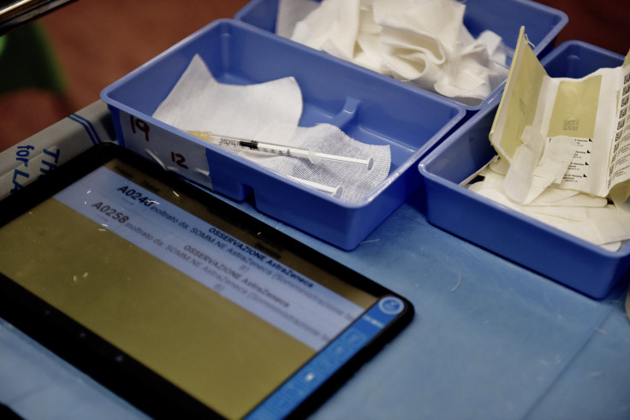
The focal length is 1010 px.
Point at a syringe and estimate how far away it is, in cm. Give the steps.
Position in the image: (276, 148)
Endpoints: (189, 133), (372, 163)
Apparent span = √((372 - 189)² + (163 - 133)²) = 185 px
Physical span ≈ 12.9 cm
Distance from the camera = focal length · physical span / apparent span = 1010 · 12.9 / 185 = 70.4 cm
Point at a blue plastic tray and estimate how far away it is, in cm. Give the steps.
Position in the image: (322, 104)
Endpoints: (116, 81), (422, 156)
Apparent span = √((422 - 116)² + (156 - 81)²) = 315 px
Physical span ≈ 22.6 cm
Distance from the camera = focal length · physical span / apparent span = 1010 · 22.6 / 315 = 72.5 cm
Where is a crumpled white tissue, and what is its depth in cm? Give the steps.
Position in the image: (271, 127)
Endpoints: (174, 87), (384, 178)
Apparent span = √((384 - 174)² + (178 - 87)²) = 229 px
Physical span ≈ 16.8 cm
Distance from the camera = focal length · physical span / apparent span = 1010 · 16.8 / 229 = 74.1 cm
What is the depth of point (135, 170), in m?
0.69
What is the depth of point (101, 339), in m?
0.59
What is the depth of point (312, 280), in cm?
62.7
